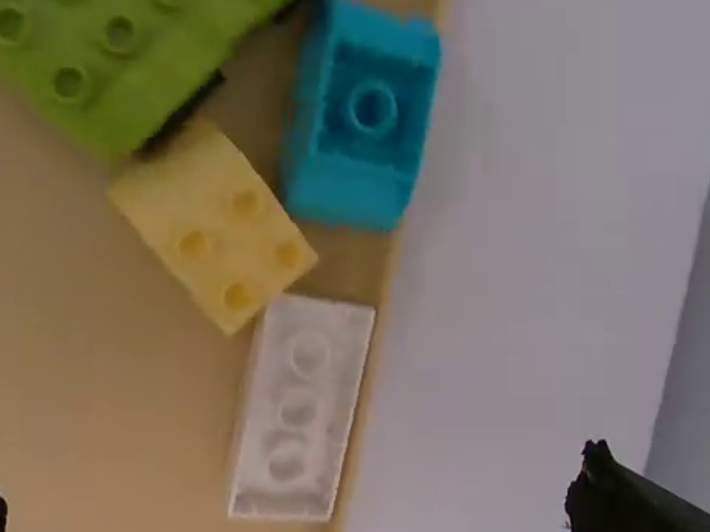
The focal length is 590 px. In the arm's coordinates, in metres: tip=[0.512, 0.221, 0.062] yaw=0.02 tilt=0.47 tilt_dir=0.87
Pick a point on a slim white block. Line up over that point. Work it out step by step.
Slim white block: at (301, 409)
Going straight down, the gripper lands at: (191, 369)
Error right in the image ≈ 0.030 m
Error up in the image ≈ -0.012 m
Image right, in the arm's axes = (cos(yaw), sin(yaw)) = (cos(0.02), sin(0.02)) = (1.000, 0.020)
Image up, in the arm's axes = (-sin(yaw), cos(yaw)) = (-0.020, 1.000)
Move = error right × image right + error up × image up = 0.030 × (1.000, 0.020) + (-0.012) × (-0.020, 1.000) = (0.030, -0.011) m
New position = tip + move = (0.512, 0.221) + (0.030, -0.011) = (0.542, 0.210) m
Length of the move = √(0.030² + (-0.011)²) = 0.032 m
Lined up before the move (within 0.02 m)? 0.032 ≥ 0.02, so no
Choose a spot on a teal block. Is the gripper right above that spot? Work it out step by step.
Teal block: at (361, 114)
Going straight down, the gripper lands at: (191, 369)
Error right in the image ≈ 0.042 m
Error up in the image ≈ 0.070 m
Image right, in the arm's axes = (cos(yaw), sin(yaw)) = (cos(0.02), sin(0.02)) = (1.000, 0.020)
Image up, in the arm's axes = (-sin(yaw), cos(yaw)) = (-0.020, 1.000)
Move = error right × image right + error up × image up = 0.042 × (1.000, 0.020) + 0.070 × (-0.020, 1.000) = (0.041, 0.071) m
New position = tip + move = (0.512, 0.221) + (0.041, 0.071) = (0.553, 0.292) m
Length of the move = √(0.041² + 0.071²) = 0.082 m
Lined up (within 0.02 m)? 0.082 ≥ 0.02, so no
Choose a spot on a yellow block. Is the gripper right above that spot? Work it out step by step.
Yellow block: at (213, 226)
Going straight down, the gripper lands at: (191, 369)
Error right in the image ≈ 0.003 m
Error up in the image ≈ 0.041 m
Image right, in the arm's axes = (cos(yaw), sin(yaw)) = (cos(0.02), sin(0.02)) = (1.000, 0.020)
Image up, in the arm's axes = (-sin(yaw), cos(yaw)) = (-0.020, 1.000)
Move = error right × image right + error up × image up = 0.003 × (1.000, 0.020) + 0.041 × (-0.020, 1.000) = (0.002, 0.041) m
New position = tip + move = (0.512, 0.221) + (0.002, 0.041) = (0.514, 0.262) m
Length of the move = √(0.002² + 0.041²) = 0.041 m
Lined up (within 0.02 m)? 0.041 ≥ 0.02, so no
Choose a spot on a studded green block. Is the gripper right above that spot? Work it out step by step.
Studded green block: at (106, 21)
Going straight down, the gripper lands at: (191, 369)
Error right in the image ≈ -0.021 m
Error up in the image ≈ 0.086 m
Image right, in the arm's axes = (cos(yaw), sin(yaw)) = (cos(0.02), sin(0.02)) = (1.000, 0.020)
Image up, in the arm's axes = (-sin(yaw), cos(yaw)) = (-0.020, 1.000)
Move = error right × image right + error up × image up = -0.021 × (1.000, 0.020) + 0.086 × (-0.020, 1.000) = (-0.023, 0.086) m
New position = tip + move = (0.512, 0.221) + (-0.023, 0.086) = (0.489, 0.307) m
Length of the move = √((-0.023)² + 0.086²) = 0.089 m
Lined up (within 0.02 m)? 0.089 ≥ 0.02, so no
